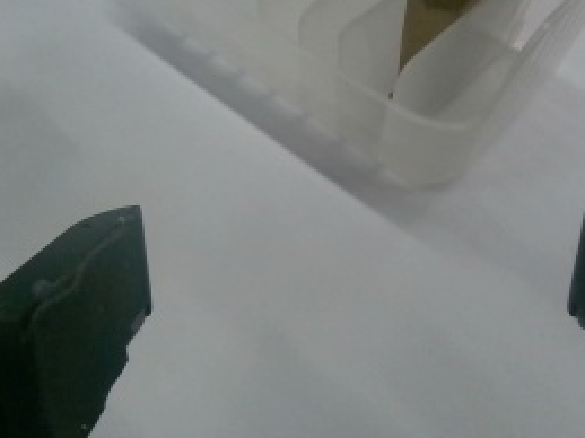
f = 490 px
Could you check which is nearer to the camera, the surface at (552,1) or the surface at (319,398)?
the surface at (319,398)

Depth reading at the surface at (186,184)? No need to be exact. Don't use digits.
twenty-four centimetres

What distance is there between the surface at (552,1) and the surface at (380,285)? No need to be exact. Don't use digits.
eighteen centimetres

